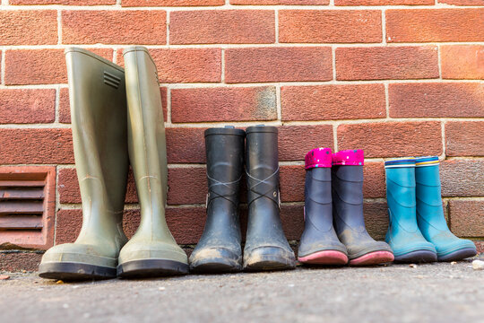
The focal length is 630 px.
At what distance from the camera does the tall green rubber boot at (148,174) appear in inches? Roughly is fine. Return JSON. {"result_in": 44}
What's the range from the camera to the black rubber boot at (220,204) in inches? Roughly is fine. Return JSON. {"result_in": 46}
Looking at this photo, what's the depth of the teal blue wellington boot at (436,213) in inches? Roughly is fine. Return JSON. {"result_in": 47}
Looking at this photo, what's the depth of the pair of olive green wellington boots in inches? Roughly is fine. Return JSON. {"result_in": 46}
Estimate how far from the lens the red brick at (67,109) is. (Unit: inches) Roughly is fine. Return JSON. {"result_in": 50}
Guess how far the muddy boot at (94,169) is from the lens. (Unit: inches) Roughly is fine. Return JSON. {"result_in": 44}
Please give distance of the pair of olive green wellington boots at (105,169) from the black rubber boot at (220,204). (Unit: inches) Roughly is fine. Return JSON. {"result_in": 9}
From where this photo was taken, how far away is the surface at (407,187) in inches? Roughly is fine. Return JSON. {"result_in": 47}
